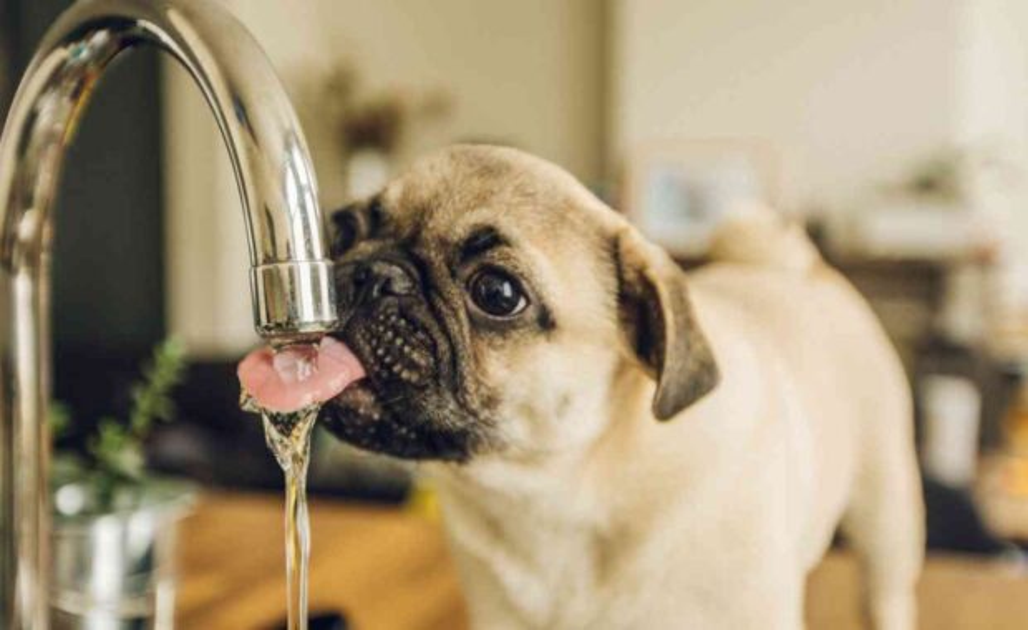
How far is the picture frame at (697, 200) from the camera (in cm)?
197.2
